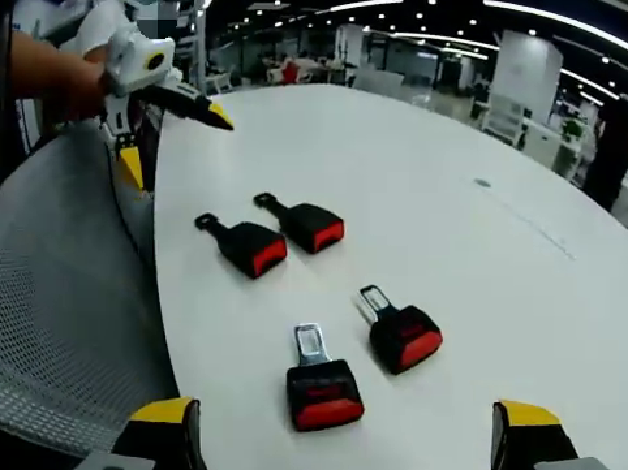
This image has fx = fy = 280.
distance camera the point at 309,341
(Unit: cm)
23.1

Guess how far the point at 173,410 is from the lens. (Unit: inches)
3.2

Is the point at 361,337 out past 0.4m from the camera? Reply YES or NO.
NO

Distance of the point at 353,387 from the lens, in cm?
17.2

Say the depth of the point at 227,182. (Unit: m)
0.474

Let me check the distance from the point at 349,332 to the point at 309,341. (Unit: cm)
3.8

